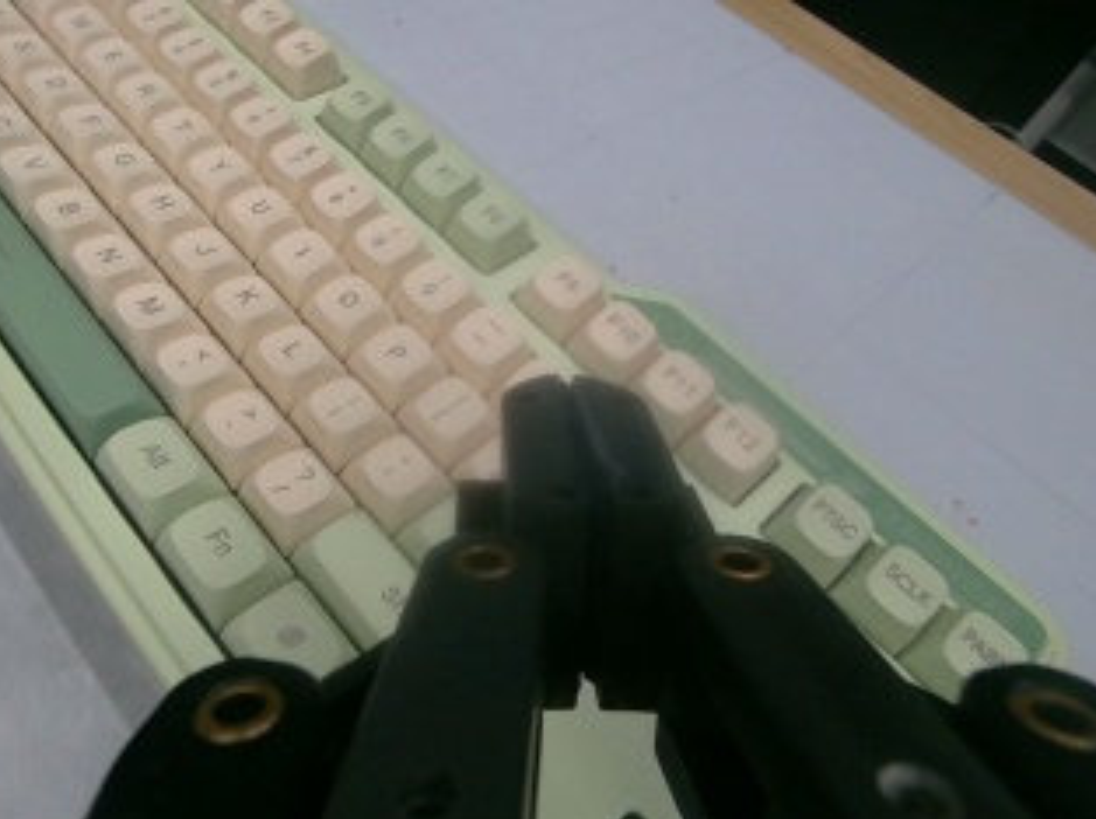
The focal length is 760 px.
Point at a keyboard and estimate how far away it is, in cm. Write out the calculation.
Position in the image: (239, 292)
Edges: (152, 665), (517, 195)
Span in the image = √((517 − 152)² + (665 − 195)²) = 595 px
Physical span ≈ 14.1 cm
Depth = focal length × physical span ÷ span in the image = 760 × 14.1 ÷ 595 = 18.0 cm
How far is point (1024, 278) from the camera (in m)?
0.30
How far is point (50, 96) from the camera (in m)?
0.20
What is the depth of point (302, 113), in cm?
22.4
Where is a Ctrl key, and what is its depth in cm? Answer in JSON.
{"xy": [285, 631], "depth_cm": 13.8}
